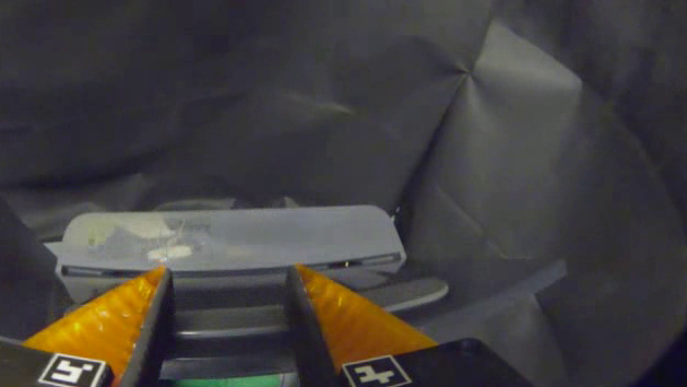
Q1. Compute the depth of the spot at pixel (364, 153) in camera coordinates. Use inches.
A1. 30.1 inches

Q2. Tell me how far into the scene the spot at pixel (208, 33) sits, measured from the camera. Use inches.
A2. 19.2 inches

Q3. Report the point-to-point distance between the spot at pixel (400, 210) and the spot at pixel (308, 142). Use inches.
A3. 11.4 inches

